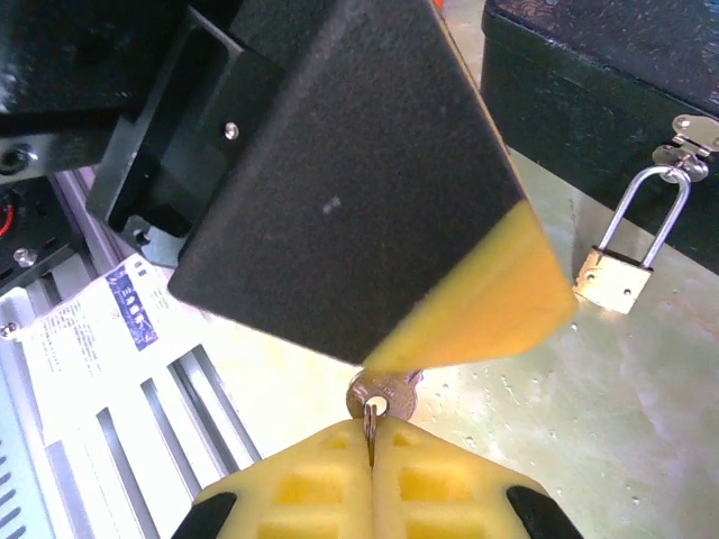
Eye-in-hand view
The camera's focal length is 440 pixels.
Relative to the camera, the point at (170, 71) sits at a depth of 2.5 inches.
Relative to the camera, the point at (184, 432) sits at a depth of 9.5 inches.
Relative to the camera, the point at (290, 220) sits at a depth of 2.4 inches.
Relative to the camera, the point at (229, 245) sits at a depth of 2.5 inches.
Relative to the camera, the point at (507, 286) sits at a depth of 2.5 inches.
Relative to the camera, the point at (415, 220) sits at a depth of 2.3 inches.
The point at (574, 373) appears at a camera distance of 8.7 inches.
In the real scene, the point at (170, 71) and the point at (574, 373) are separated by 8.8 inches, point to point.
